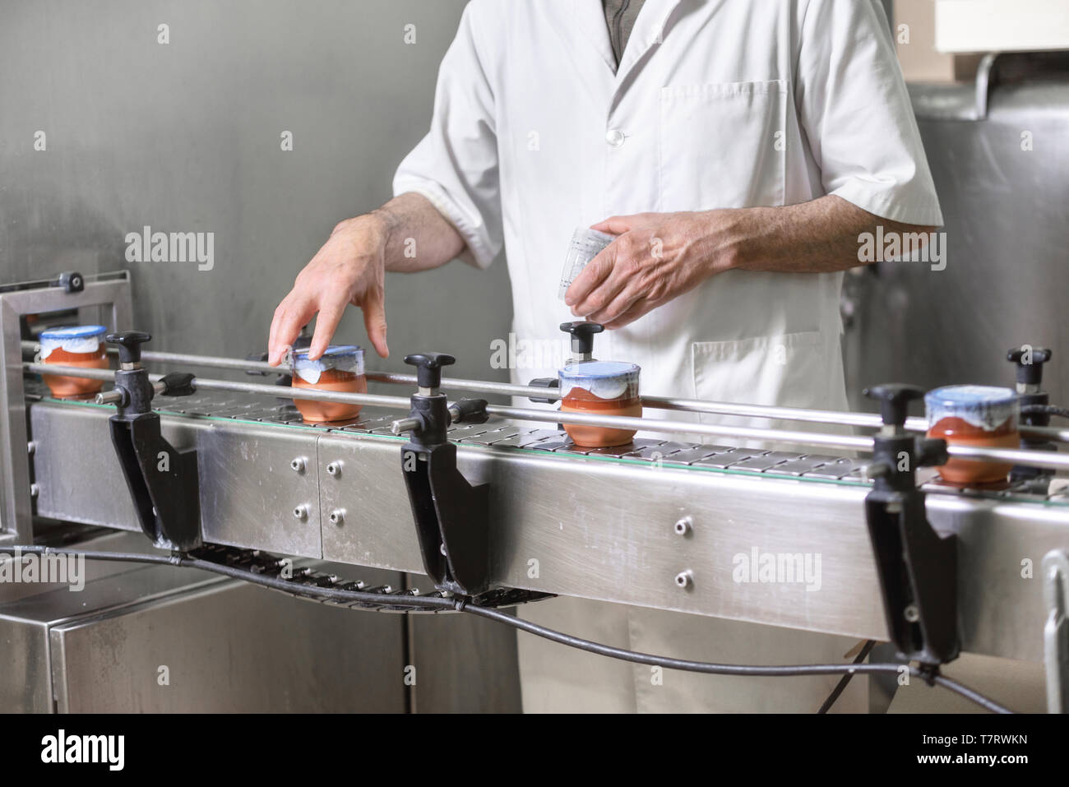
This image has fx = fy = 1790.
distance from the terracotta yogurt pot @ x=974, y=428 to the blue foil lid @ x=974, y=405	0.02 m
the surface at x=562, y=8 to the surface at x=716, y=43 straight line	0.20 m
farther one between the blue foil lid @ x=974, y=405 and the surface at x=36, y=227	the surface at x=36, y=227
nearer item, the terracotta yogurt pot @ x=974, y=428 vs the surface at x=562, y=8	the terracotta yogurt pot @ x=974, y=428
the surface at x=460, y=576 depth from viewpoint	1.58 m
